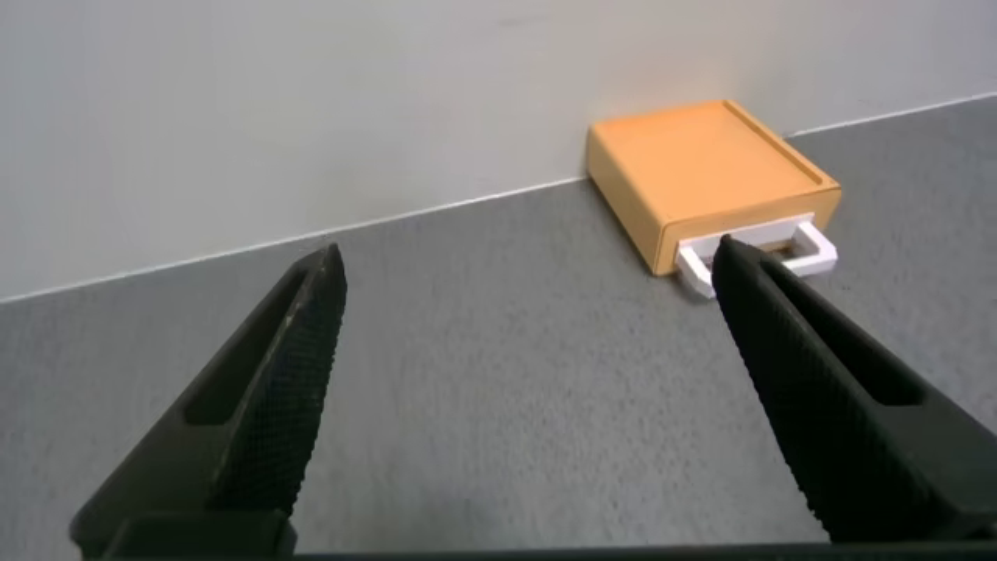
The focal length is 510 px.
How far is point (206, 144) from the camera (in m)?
0.559
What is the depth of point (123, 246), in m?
0.619
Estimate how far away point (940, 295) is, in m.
0.492
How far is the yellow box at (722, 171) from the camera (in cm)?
55.2
